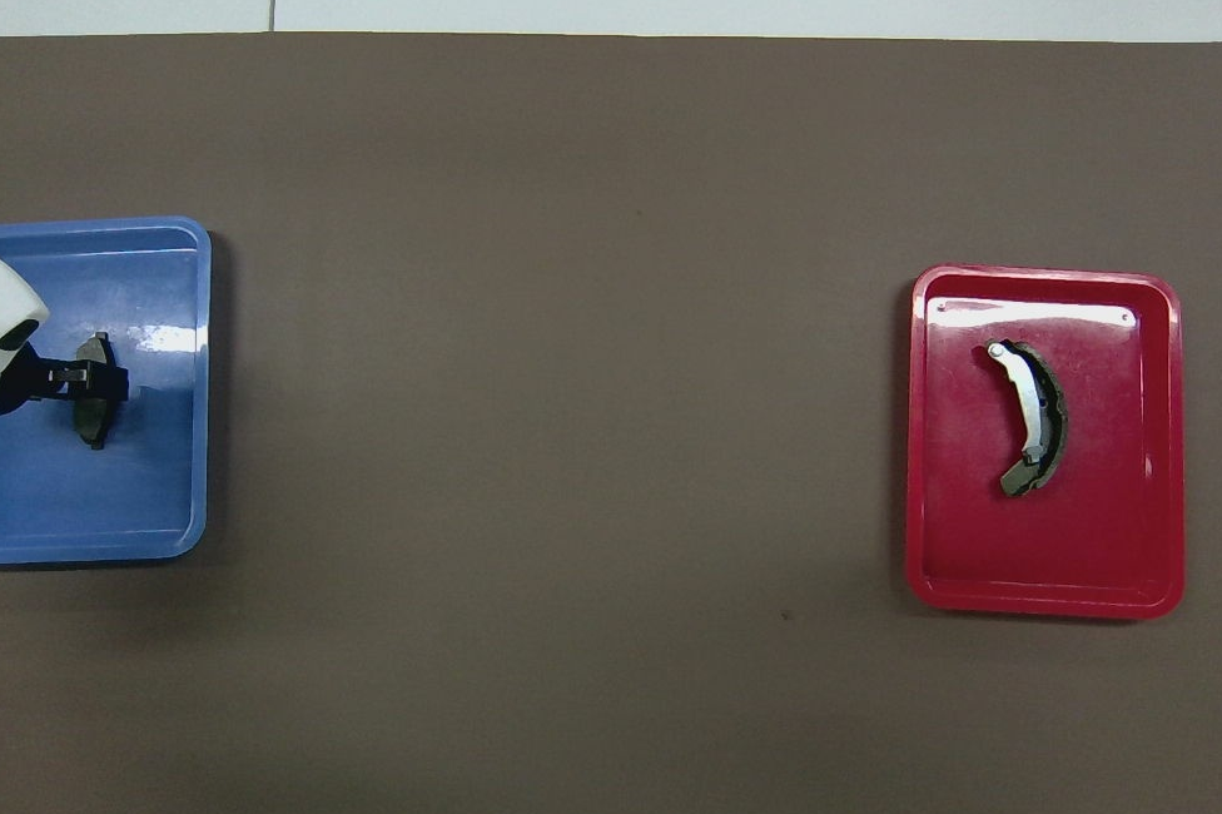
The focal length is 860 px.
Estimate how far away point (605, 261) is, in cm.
87.6
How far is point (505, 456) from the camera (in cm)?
85.3
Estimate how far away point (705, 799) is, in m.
0.816
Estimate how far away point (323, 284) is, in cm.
87.4
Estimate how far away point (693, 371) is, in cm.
86.2
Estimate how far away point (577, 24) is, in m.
0.907
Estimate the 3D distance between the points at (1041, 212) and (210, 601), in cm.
91.4
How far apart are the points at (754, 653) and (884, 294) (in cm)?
38.1
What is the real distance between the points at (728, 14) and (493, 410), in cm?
48.5
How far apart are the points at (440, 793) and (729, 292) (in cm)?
56.2
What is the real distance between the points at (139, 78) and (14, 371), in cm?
37.2
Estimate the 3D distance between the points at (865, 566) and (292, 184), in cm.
69.6
